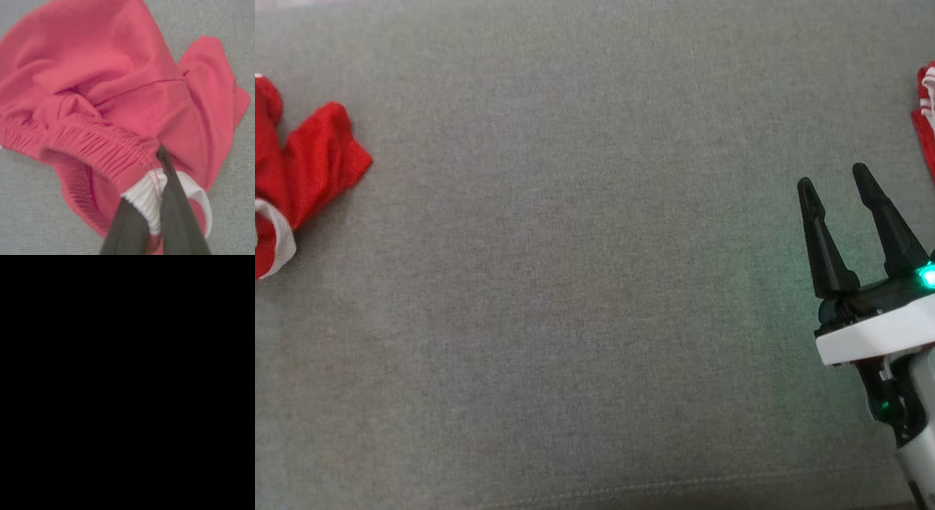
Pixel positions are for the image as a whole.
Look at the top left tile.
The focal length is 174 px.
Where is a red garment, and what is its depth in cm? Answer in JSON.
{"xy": [86, 88], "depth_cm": 13.4}
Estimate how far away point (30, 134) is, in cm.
13.2
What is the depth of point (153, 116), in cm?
11.0
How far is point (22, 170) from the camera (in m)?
0.171
